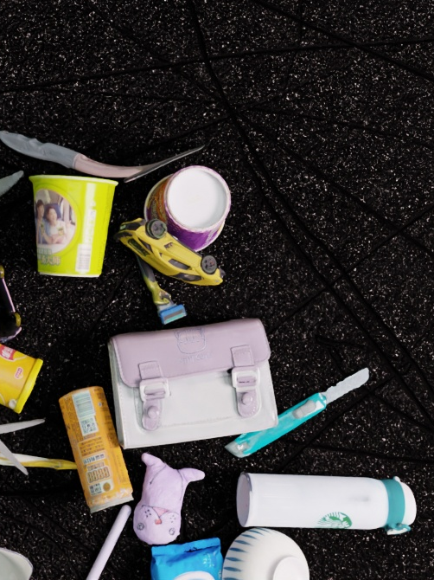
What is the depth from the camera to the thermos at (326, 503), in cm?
102.2
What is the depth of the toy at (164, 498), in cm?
100.9
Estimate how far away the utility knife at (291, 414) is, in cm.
105.7
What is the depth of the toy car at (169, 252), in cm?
101.3
